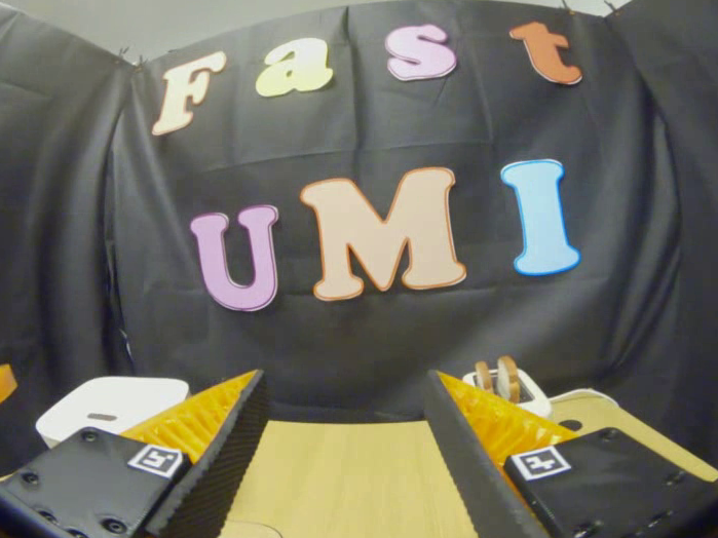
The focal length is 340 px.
**Camera-wise, the spot at pixel (517,470) or the spot at pixel (535,120), which is closer?**
The spot at pixel (517,470)

**Range to the spot at pixel (527,324)?**
Around 68.2 cm

**Looking at this photo, would you say the spot at pixel (292,39) is nearer to the camera than the spot at pixel (352,476)? Write 1 for yes and 0 for no.**
0

**The spot at pixel (608,180) and the spot at pixel (129,168): which of them is farther from the lens?**
The spot at pixel (129,168)

**what's the real distance the spot at pixel (527,324) to the spot at pixel (129,168)**
Around 124.0 cm

**Now find how far the spot at pixel (517,470) is from the spot at pixel (292,39).**
Around 108.7 cm

